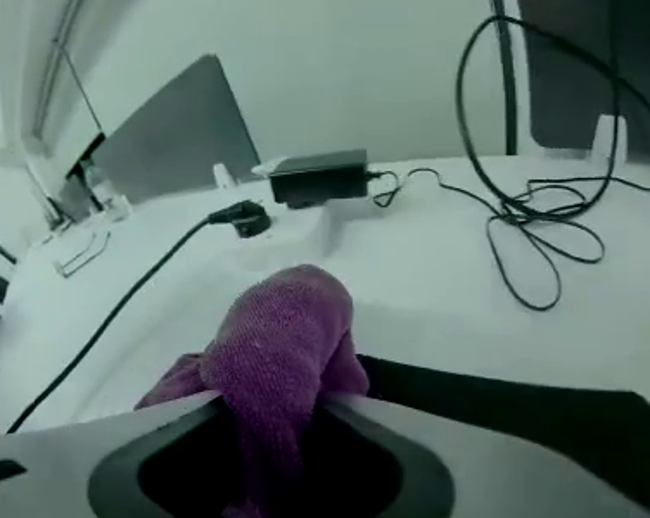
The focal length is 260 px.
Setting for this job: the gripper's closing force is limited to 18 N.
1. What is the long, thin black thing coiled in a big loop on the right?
A cable
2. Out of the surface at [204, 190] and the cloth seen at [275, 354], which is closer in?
Pretty sure it's the cloth seen at [275, 354].
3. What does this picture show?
A gripper at the bottom of the view holds a piece of cloth over a white table with black cables, a power adapter and grey panels behind.
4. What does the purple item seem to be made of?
Woven or knitted fabric
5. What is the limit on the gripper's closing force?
18 N
